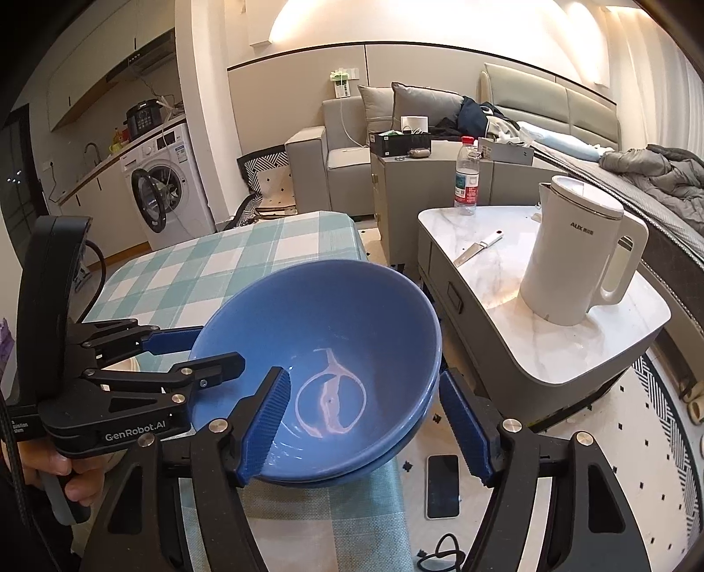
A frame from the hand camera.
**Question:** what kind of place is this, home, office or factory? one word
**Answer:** home

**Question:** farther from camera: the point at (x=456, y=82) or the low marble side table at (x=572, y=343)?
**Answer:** That would be the point at (x=456, y=82).

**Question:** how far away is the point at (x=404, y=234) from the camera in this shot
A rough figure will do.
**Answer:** The point at (x=404, y=234) sits about 87 cm away.

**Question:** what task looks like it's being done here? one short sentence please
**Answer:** someone is using hand-held grippers to pick up or move some stacked bowls.

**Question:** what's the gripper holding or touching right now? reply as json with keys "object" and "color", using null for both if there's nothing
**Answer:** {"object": "bowl", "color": "blue"}

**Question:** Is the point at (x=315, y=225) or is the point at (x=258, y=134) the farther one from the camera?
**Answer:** the point at (x=258, y=134)

